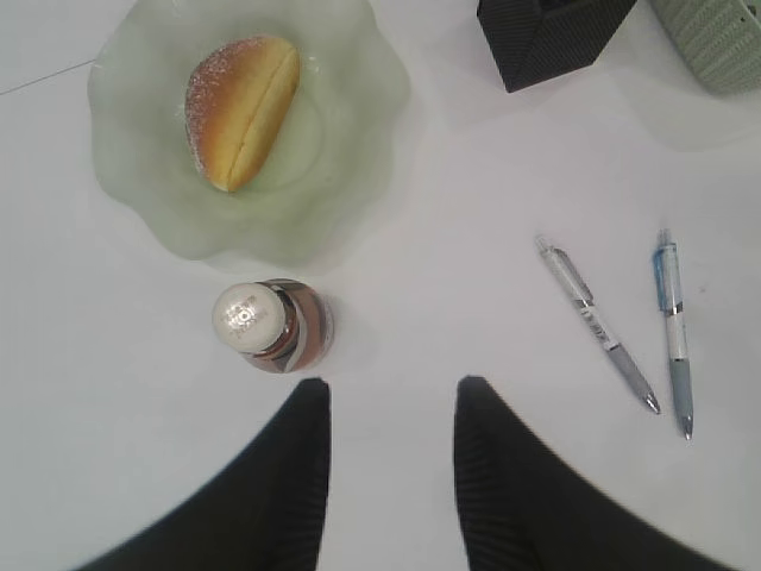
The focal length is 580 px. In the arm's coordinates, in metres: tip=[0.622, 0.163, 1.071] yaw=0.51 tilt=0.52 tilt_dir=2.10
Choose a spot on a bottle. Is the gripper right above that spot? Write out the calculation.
Bottle: at (276, 321)
Going straight down, the gripper lands at: (390, 373)
Error right in the picture ≈ -0.053 m
Error up in the picture ≈ 0.028 m
Picture right, in the arm's axes = (cos(yaw), sin(yaw)) = (cos(0.51), sin(0.51)) = (0.873, 0.488)
Picture up, in the arm's axes = (-sin(yaw), cos(yaw)) = (-0.488, 0.873)
Move = error right * picture right + error up * picture up = -0.053 * (0.873, 0.488) + 0.028 * (-0.488, 0.873) = (-0.060, -0.001) m
New position = tip + move = (0.622, 0.163) + (-0.060, -0.001) = (0.562, 0.162) m
Length of the move = sqrt((-0.060)^2 + (-0.001)^2) = 0.060 m
Lined up (within 0.02 m)? 0.060 >= 0.02, so no
